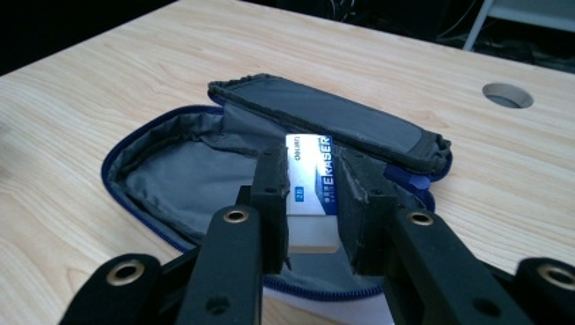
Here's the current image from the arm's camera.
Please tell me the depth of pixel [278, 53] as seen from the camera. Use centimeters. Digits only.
40

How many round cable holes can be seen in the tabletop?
Just one

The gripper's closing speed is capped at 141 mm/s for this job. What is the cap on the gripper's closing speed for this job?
The closing speed is capped at 141 mm/s.

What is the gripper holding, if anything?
The gripper is holding a white eraser in a blue and white sleeve.

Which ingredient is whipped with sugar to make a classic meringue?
Egg whites

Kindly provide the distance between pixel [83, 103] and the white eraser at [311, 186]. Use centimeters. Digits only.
35

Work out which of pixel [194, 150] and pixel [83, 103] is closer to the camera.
pixel [194, 150]

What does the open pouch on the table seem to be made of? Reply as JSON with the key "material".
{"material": "fabric"}

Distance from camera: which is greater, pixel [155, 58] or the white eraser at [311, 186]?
pixel [155, 58]

